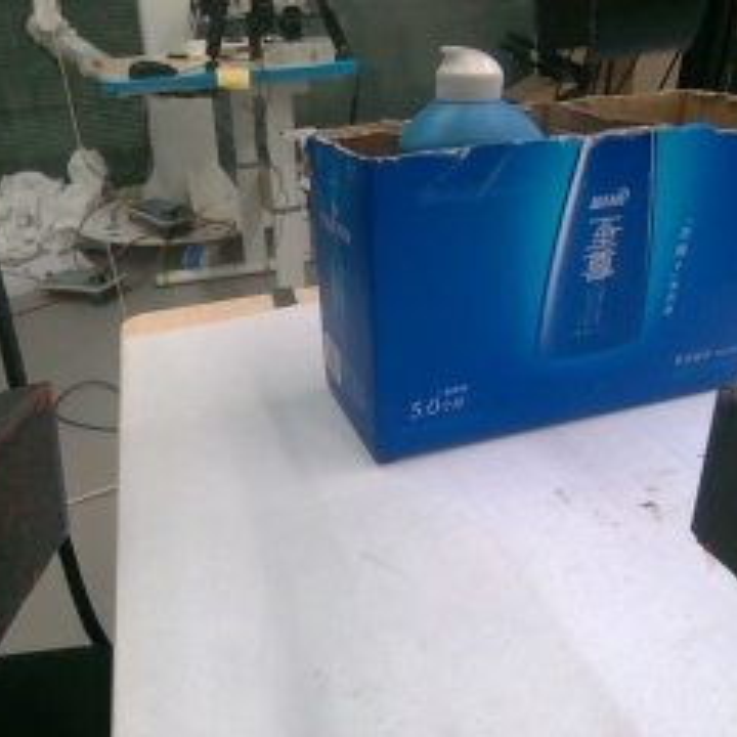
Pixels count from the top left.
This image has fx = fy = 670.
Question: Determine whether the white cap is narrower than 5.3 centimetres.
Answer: yes

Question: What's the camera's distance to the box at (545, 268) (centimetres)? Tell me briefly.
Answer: Around 42.5 centimetres.

